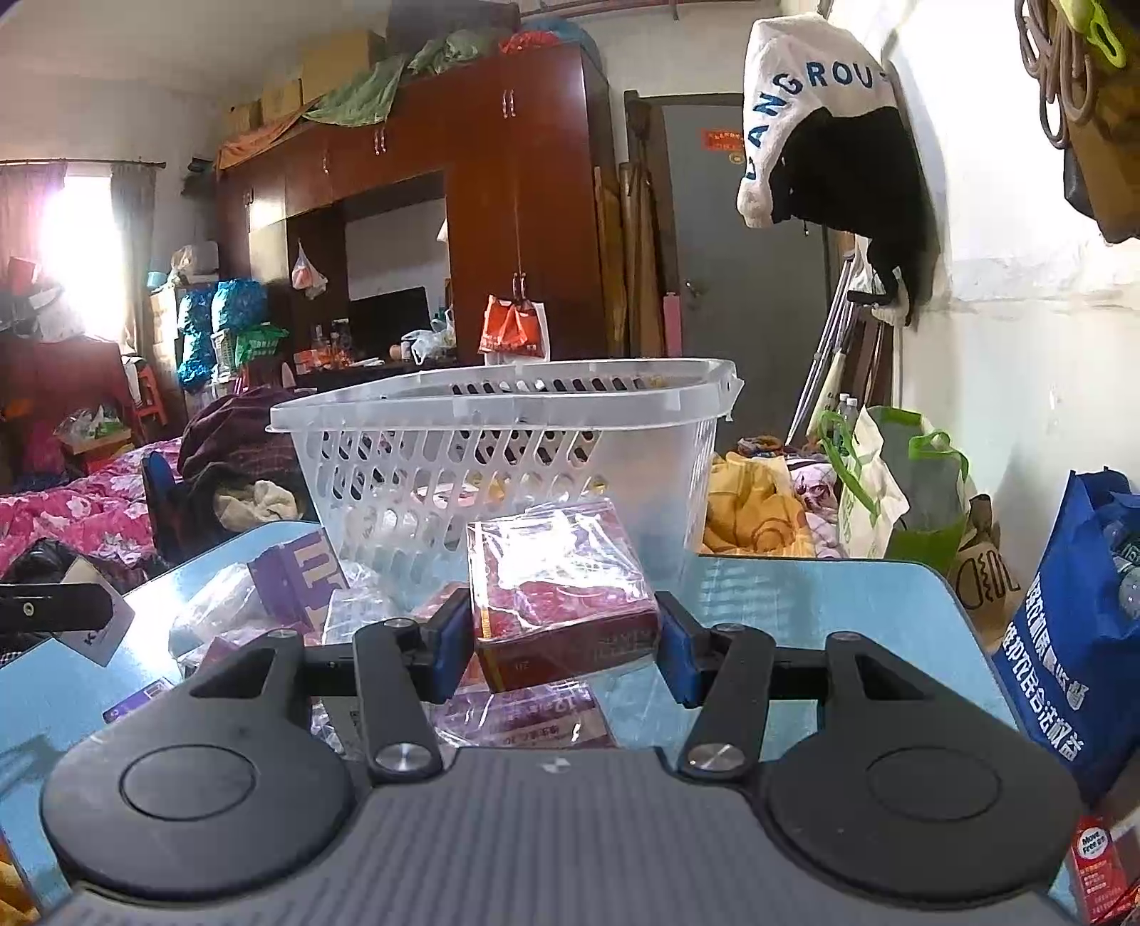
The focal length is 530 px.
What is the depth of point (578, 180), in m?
2.190
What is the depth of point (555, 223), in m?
2.281
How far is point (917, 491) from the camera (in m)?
0.604
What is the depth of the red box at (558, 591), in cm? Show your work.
True span ~ 4.1 cm
Edge pixels: (475, 612), (642, 570)
Span in pixels = sqrt((642 - 475)**2 + (612 - 570)**2) = 172 px
Depth = focal length * true span / span in pixels = 530 * 4.1 / 172 = 12.6 cm
